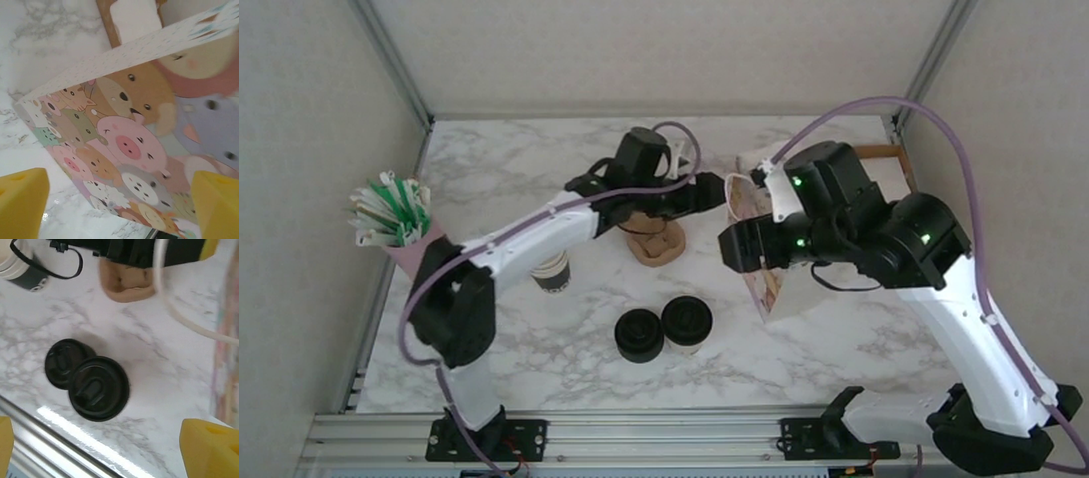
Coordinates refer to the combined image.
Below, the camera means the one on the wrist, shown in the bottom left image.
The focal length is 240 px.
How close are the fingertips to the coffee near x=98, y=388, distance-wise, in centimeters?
23.0 centimeters
